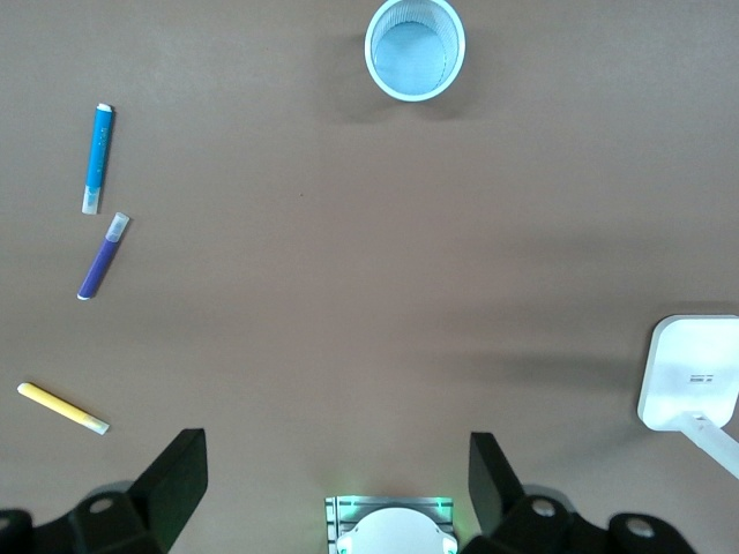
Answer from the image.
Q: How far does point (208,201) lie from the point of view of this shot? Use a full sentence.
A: From the lens, point (208,201) is about 54.8 centimeters away.
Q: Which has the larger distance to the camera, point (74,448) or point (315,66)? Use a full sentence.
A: Of the two, point (74,448) and point (315,66), the farther is point (74,448).
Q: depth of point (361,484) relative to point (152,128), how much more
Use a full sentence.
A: In this image, point (361,484) is behind point (152,128) by roughly 15.6 centimeters.
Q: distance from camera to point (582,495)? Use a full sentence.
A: Point (582,495) sits 67.4 centimeters from the camera.
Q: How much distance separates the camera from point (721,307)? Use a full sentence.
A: In this image, the depth of point (721,307) is roughly 57.2 centimeters.
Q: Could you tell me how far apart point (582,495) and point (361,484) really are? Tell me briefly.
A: Straight-line distance, point (582,495) to point (361,484): 33.6 centimeters.
